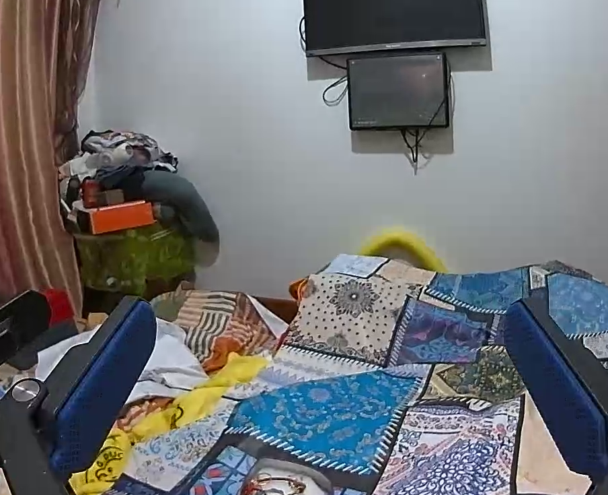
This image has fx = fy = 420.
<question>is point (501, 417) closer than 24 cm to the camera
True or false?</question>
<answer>False.</answer>
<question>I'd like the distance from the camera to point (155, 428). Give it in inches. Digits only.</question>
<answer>27.7</answer>
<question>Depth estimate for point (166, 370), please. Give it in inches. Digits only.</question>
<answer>36.9</answer>
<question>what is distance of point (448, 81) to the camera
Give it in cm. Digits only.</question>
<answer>142.1</answer>
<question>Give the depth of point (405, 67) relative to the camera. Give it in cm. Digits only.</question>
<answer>144.5</answer>
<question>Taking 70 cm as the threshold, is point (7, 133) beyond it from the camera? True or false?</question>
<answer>True.</answer>
